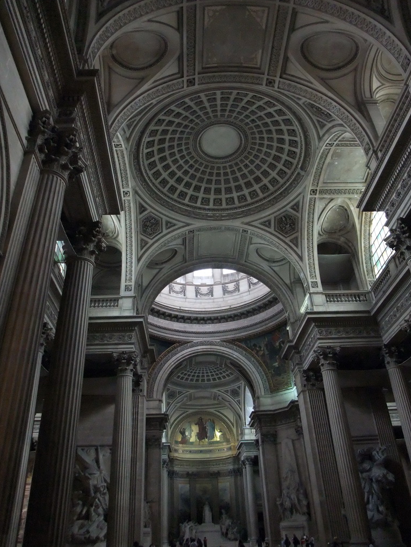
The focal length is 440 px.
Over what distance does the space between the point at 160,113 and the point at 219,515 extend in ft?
125

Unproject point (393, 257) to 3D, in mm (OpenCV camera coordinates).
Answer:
(6316, -544, 14656)

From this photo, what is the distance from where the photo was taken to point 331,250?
20413mm

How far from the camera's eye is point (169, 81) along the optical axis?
12378mm

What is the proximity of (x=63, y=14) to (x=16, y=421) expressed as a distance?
6281mm

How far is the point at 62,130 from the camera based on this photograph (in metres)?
7.61

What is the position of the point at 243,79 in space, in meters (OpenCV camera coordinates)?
(1.15, -5.86, 13.19)

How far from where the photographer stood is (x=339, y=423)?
14.7 metres

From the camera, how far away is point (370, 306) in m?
17.2

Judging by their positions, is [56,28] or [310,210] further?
[310,210]

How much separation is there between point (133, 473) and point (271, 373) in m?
16.1

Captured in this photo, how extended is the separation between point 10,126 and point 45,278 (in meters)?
2.20

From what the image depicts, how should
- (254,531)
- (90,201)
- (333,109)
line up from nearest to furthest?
1. (90,201)
2. (333,109)
3. (254,531)

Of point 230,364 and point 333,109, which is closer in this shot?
point 333,109

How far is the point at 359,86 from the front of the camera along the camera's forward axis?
12.4 metres

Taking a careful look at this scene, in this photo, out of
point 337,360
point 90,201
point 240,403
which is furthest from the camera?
point 240,403

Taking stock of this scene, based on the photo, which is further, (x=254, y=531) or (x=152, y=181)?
(x=254, y=531)

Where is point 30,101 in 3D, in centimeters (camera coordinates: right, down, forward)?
(-274, -269, 683)

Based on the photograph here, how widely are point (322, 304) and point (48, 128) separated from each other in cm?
1358

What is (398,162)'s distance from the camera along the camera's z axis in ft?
34.3

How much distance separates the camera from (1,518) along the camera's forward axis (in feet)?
16.1

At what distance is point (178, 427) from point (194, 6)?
41155mm

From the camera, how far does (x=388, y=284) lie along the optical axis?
15.5 meters
